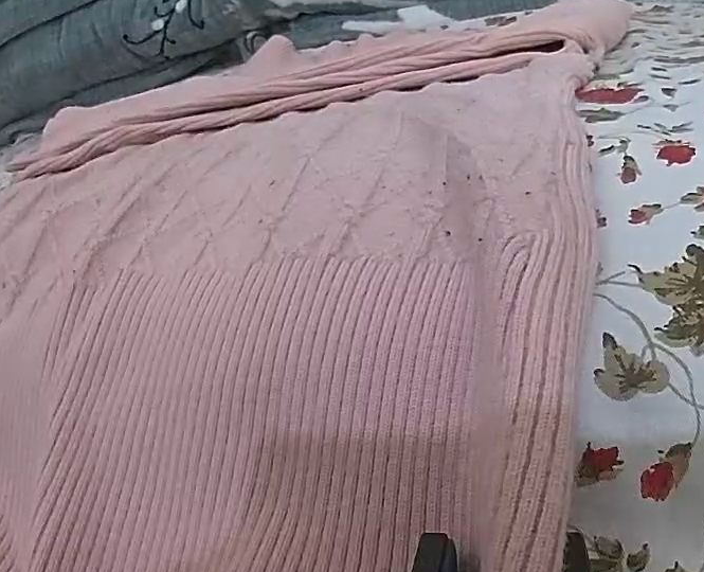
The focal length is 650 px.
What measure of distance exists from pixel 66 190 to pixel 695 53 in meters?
0.33

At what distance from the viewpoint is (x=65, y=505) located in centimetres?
14.6

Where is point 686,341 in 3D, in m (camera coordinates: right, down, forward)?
(0.070, 0.010, 0.124)

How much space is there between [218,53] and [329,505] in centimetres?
67.4

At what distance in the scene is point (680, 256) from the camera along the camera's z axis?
0.14 meters

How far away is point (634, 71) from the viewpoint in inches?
10.17

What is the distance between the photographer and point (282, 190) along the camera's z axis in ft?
0.70

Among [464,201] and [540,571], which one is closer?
[540,571]

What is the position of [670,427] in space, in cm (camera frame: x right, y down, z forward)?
(6.3, 2.7, 11.6)

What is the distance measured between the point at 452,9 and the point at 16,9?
504mm

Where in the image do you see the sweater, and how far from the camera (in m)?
(237, 347), 0.156 m

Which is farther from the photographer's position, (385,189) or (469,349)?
(385,189)

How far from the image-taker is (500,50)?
30.3cm

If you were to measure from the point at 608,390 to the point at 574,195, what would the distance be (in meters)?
0.05

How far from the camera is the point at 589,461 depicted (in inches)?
4.74

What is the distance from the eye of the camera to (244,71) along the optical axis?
510mm

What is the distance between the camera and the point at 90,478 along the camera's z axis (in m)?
0.15

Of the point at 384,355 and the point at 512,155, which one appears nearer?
the point at 384,355
